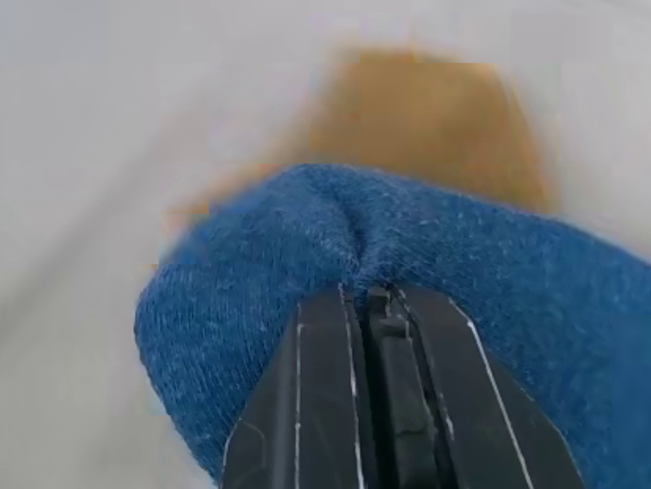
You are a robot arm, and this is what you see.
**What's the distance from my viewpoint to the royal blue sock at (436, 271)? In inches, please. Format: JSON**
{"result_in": 4.1}

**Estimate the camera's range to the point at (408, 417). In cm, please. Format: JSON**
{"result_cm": 6.4}

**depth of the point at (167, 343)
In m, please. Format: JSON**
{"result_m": 0.096}

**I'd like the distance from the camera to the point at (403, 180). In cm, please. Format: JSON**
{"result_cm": 11.6}

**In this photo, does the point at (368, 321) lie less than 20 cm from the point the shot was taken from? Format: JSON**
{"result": true}

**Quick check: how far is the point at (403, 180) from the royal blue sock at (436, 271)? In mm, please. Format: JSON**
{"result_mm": 20}

